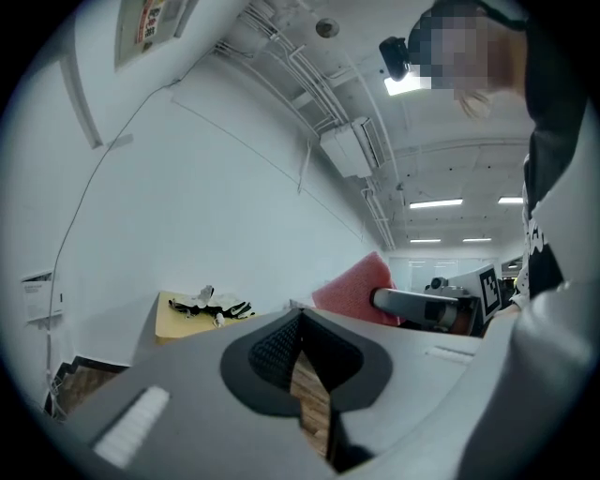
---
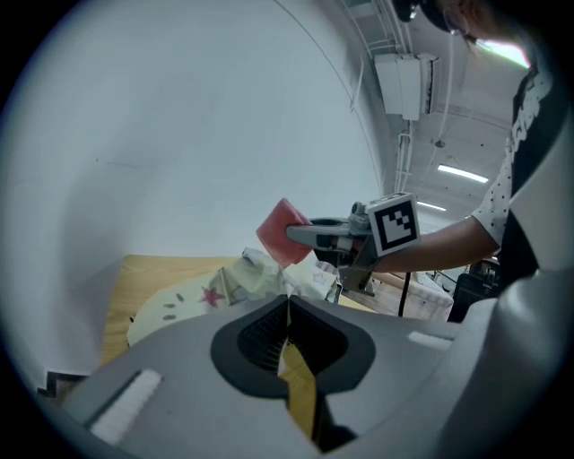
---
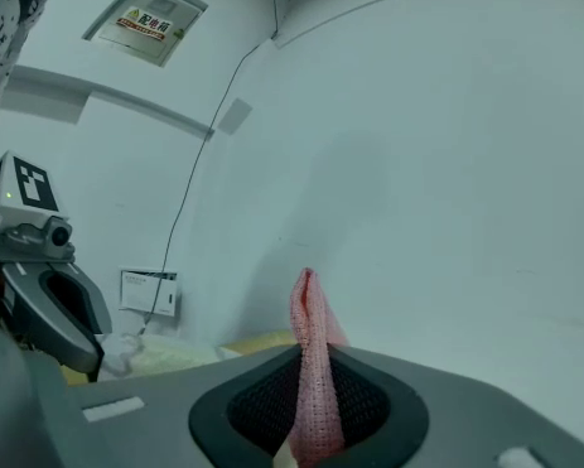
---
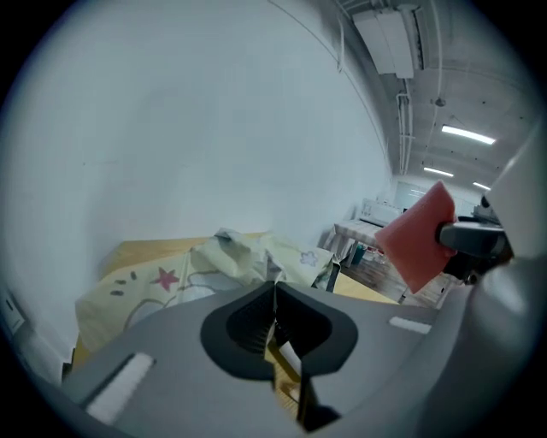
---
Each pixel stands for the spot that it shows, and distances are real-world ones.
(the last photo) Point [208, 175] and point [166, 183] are 13.9 centimeters apart.
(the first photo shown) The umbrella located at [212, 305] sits 63.5 centimeters from the camera.
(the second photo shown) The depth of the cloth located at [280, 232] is 23.7 centimeters.
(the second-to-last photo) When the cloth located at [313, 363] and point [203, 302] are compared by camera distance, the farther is point [203, 302].
